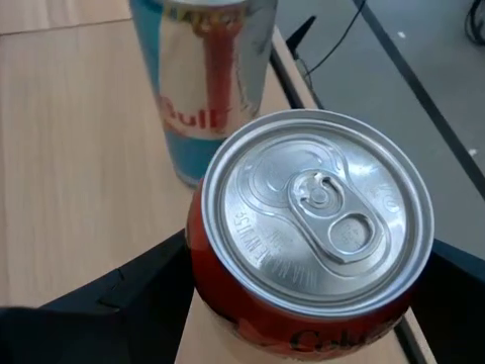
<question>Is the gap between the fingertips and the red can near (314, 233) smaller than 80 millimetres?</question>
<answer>yes</answer>
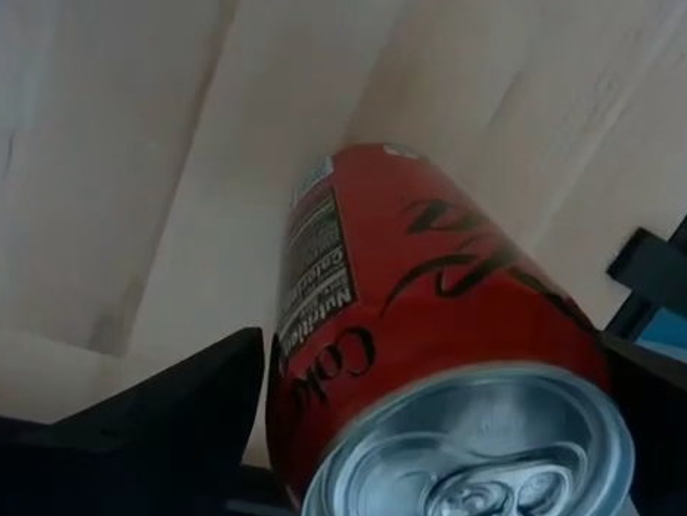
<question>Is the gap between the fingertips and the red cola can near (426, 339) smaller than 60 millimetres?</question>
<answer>yes</answer>
